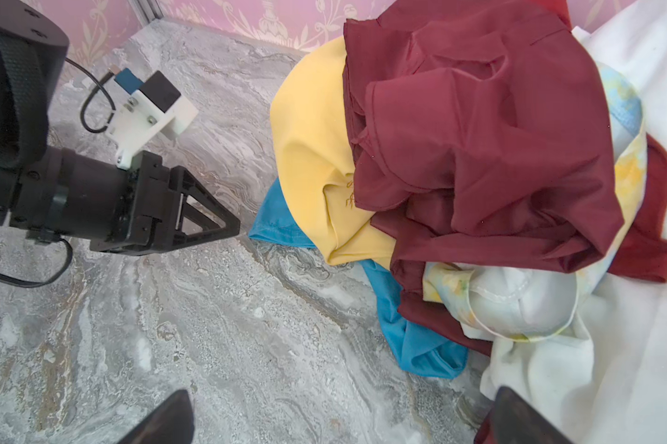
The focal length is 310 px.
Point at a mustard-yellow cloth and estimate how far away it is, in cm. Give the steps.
Position in the image: (314, 155)
Edge pixels: (299, 62), (350, 261)
Size in the image = sqrt((350 - 299)**2 + (261 - 62)**2) = 205 px
Actual size ~ 20.1 cm
Depth = focal length * actual size / size in the image = 310 * 20.1 / 205 = 30.4 cm
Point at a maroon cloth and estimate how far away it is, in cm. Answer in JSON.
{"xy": [478, 127], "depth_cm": 16.3}
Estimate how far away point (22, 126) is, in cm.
17.2
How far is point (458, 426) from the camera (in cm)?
25.9
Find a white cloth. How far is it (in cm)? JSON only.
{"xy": [659, 382], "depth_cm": 17.0}
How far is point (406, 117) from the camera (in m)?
0.17
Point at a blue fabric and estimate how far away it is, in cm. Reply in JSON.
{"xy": [428, 355], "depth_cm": 27.8}
